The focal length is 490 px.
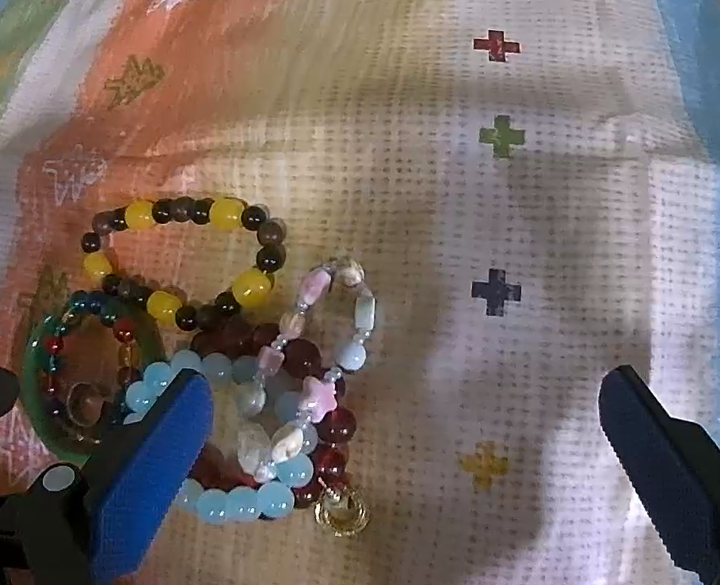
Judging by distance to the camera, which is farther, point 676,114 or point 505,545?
point 676,114

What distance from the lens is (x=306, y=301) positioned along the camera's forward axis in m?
0.164

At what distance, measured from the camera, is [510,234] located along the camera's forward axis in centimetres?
16.0

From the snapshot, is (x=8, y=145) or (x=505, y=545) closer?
(x=505, y=545)

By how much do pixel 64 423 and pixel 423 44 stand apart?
22.4cm

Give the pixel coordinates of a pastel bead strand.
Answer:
(335,312)

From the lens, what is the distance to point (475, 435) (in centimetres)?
14.5

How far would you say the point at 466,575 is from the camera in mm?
131

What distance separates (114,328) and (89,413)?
0.041 m

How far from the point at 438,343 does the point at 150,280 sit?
4.59 inches

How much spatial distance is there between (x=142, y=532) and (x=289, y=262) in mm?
114

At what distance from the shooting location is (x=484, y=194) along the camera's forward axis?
165mm

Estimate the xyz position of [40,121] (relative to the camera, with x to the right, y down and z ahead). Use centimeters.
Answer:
(-19.2, -9.3, 22.9)

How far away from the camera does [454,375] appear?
5.99 inches

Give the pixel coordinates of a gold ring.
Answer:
(341,509)

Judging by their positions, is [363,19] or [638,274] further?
[363,19]

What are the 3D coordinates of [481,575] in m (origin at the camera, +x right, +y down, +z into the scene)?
(0.035, 0.089, 0.130)

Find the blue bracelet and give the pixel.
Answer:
[241,505]

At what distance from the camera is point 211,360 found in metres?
0.162

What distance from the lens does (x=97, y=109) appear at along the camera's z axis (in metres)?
0.223
